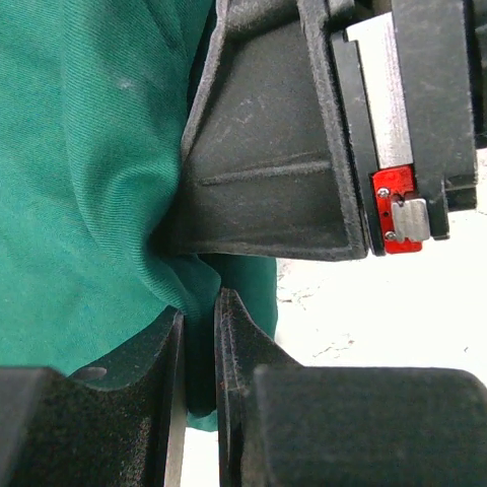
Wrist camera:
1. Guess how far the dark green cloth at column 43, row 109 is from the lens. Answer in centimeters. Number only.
15.2
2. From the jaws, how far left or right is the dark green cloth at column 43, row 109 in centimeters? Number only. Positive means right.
-6.3
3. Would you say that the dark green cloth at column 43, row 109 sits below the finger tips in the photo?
no
